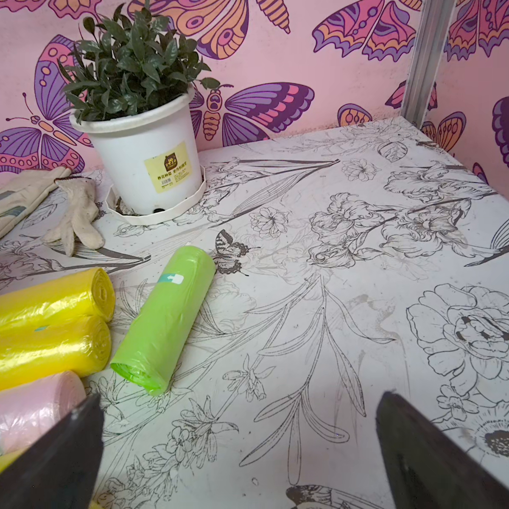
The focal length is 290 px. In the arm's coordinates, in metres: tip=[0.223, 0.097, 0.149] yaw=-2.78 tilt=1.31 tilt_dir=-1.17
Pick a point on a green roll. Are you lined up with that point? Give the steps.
Green roll: pixel (144, 361)
Spot straight below the gripper: (275, 503)
Offset right in the picture ≈ -0.092 m
Offset up in the picture ≈ 0.076 m
Picture right, in the arm's axes = (cos(yaw), sin(yaw)) = (cos(-2.78), sin(-2.78)) = (-0.935, -0.354)
Picture up, in the arm's axes = (-sin(yaw), cos(yaw)) = (0.354, -0.935)
Move = offset right × picture right + offset up × picture up = -0.092 × (-0.935, -0.354) + 0.076 × (0.354, -0.935) = (0.113, -0.038) m
Goal = tip + move = (0.223, 0.097) + (0.113, -0.038) = (0.336, 0.059) m
Length of the move = √(0.113² + (-0.038)²) = 0.119 m
Lined up (within 0.02 m)? 0.119 ≥ 0.02, so no
